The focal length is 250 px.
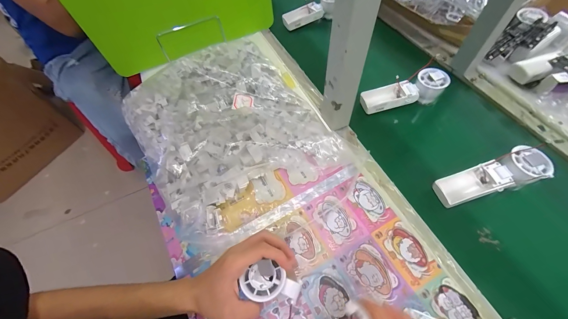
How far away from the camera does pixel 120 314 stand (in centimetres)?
30.9

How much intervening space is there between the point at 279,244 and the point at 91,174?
4.773 feet

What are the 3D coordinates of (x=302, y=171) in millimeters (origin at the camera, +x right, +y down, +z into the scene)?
(32, 22, 439)

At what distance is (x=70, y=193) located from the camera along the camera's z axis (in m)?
1.301

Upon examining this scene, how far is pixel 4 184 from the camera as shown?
4.007 ft

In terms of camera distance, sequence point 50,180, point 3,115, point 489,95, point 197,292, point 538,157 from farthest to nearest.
1. point 50,180
2. point 3,115
3. point 489,95
4. point 538,157
5. point 197,292

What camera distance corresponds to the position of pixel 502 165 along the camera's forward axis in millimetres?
401

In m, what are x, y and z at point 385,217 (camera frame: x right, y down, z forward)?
(0.159, 0.090, 0.389)

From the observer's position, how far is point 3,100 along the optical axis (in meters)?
1.169

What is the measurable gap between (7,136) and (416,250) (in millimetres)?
1762

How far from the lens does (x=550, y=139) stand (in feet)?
1.532

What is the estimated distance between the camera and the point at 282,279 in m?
0.312

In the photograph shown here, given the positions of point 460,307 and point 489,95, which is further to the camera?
point 489,95

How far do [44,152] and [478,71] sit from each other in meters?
1.871

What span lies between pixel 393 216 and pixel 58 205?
62.88 inches

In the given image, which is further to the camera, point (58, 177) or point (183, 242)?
point (58, 177)

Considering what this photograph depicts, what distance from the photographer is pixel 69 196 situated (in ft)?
4.253

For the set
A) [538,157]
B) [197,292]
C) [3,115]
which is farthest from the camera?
[3,115]

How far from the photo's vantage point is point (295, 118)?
45.1 cm

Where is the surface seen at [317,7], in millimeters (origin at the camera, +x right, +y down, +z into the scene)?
(90, -406, 664)

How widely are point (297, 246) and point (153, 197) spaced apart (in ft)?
0.899

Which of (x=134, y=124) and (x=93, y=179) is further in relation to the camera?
(x=93, y=179)

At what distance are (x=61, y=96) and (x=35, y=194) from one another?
0.767m
